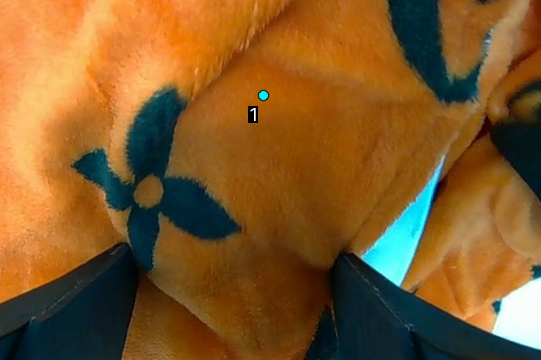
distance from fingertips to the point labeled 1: 2 in
